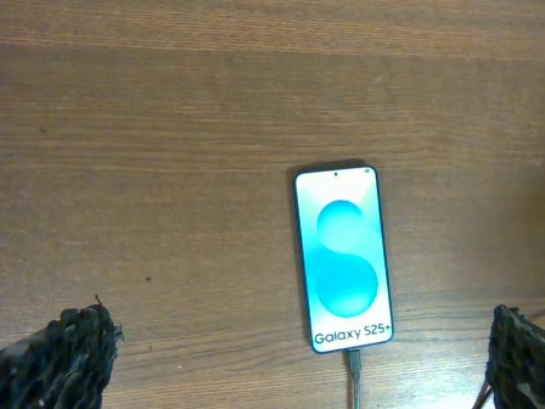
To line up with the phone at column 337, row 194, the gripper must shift right.
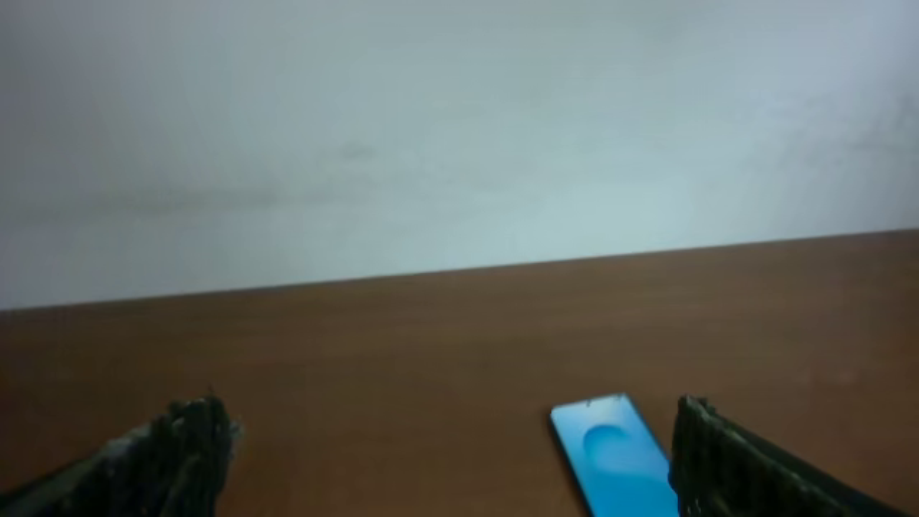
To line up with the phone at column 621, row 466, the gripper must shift right.
